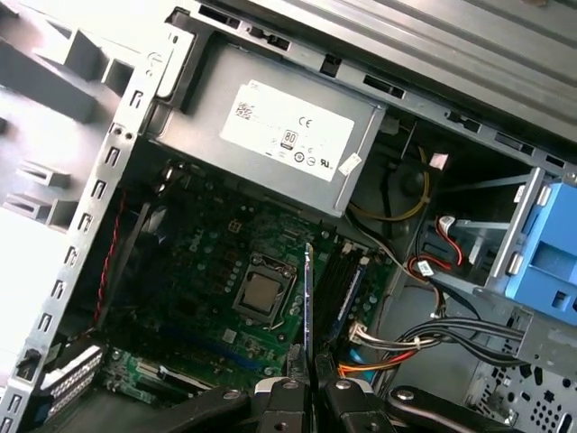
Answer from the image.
The bright blue plastic drive-bay latch near (550, 262) appears at a camera distance of 229 millimeters.
The surface at (536, 400) appears at a camera distance of 320 millimeters.
The surface at (346, 180) appears at a camera distance of 234 millimeters.
